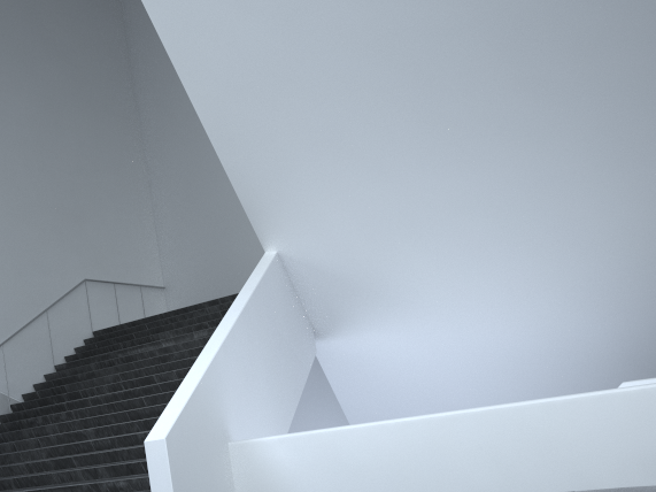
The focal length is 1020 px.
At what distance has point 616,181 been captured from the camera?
1129 cm

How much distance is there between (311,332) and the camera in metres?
16.6

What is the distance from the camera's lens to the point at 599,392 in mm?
8814

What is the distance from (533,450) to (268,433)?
4604 mm

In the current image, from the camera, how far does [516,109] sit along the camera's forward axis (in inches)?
435

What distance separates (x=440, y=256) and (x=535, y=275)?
1269mm

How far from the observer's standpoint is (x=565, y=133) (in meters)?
11.0

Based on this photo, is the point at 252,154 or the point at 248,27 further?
the point at 252,154

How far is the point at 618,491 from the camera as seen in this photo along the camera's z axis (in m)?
6.10

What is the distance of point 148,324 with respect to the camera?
755 inches

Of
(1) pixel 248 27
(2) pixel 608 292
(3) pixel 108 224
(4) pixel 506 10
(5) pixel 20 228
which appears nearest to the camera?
(4) pixel 506 10

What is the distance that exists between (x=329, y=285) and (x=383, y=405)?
3.46 meters

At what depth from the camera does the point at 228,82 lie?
1259 cm

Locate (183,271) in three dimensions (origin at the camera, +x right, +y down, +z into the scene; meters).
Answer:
(-3.38, 0.60, 23.61)

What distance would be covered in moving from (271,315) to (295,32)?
14.4 ft

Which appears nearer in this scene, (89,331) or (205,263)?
(89,331)

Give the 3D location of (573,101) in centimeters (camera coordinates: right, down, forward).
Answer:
(246, -144, 1064)

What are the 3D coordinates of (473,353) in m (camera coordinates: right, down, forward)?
(2.15, 1.60, 15.31)

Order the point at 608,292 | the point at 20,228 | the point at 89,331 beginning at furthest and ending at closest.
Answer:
the point at 89,331
the point at 20,228
the point at 608,292

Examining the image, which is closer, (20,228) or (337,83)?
(337,83)

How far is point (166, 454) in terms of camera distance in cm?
939

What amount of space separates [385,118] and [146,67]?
45.3 feet

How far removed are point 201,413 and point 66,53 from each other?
13661mm
